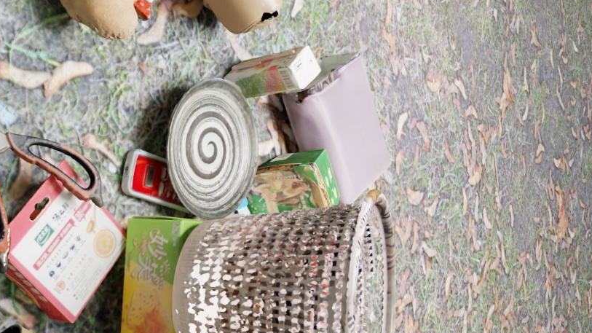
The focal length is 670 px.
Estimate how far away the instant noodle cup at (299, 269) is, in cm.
83.9
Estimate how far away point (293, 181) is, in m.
0.897
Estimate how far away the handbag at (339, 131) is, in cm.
102.5
